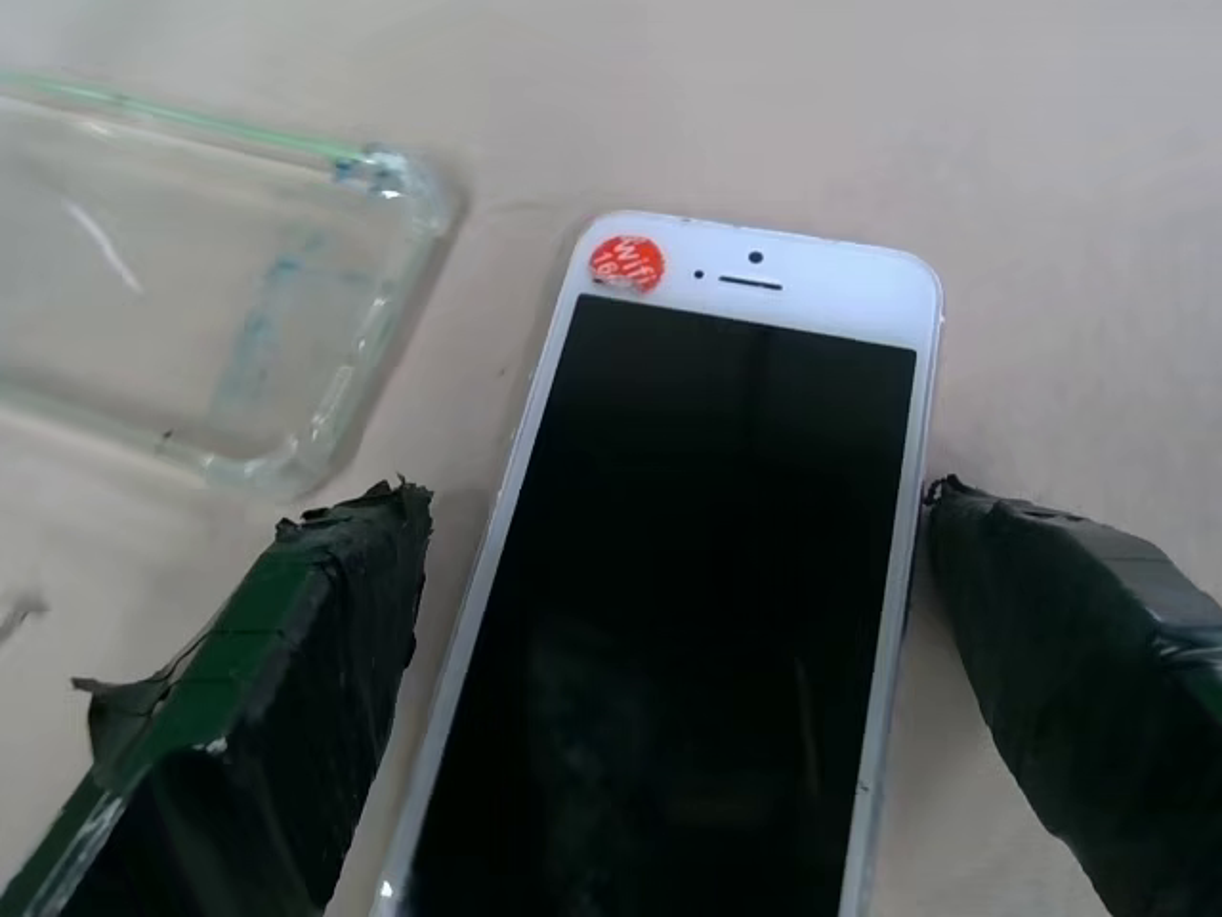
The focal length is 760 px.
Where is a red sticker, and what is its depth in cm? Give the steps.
Position in the image: (625, 262)
Edge pixels: (593, 253), (664, 269)
Size in the image = √((664 − 593)² + (269 − 253)²) = 73 px
True size ≈ 1.1 cm
Depth = focal length × true size ÷ size in the image = 760 × 1.1 ÷ 73 = 11.5 cm
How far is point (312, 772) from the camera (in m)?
0.064
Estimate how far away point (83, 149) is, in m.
0.141
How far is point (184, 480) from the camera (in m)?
0.116
